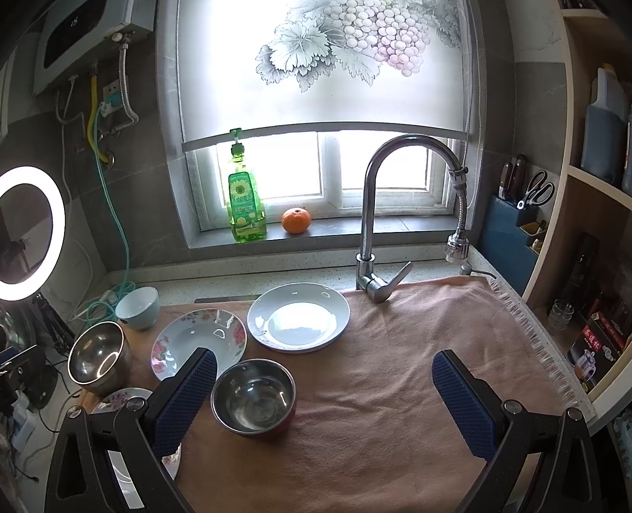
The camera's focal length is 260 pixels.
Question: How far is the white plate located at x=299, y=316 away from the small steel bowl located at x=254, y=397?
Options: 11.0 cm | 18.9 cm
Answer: 18.9 cm

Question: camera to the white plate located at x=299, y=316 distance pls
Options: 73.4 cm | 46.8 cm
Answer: 46.8 cm

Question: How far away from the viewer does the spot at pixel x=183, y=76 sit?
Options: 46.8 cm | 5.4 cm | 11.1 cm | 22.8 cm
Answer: 46.8 cm

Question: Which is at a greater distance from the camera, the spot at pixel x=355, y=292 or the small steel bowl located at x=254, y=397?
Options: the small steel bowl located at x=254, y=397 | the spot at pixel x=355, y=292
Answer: the spot at pixel x=355, y=292

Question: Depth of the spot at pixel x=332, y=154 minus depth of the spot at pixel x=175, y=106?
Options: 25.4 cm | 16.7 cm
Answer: 16.7 cm

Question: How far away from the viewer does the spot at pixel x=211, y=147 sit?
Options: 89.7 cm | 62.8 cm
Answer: 62.8 cm

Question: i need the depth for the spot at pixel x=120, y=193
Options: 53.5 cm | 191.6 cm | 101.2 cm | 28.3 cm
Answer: 53.5 cm

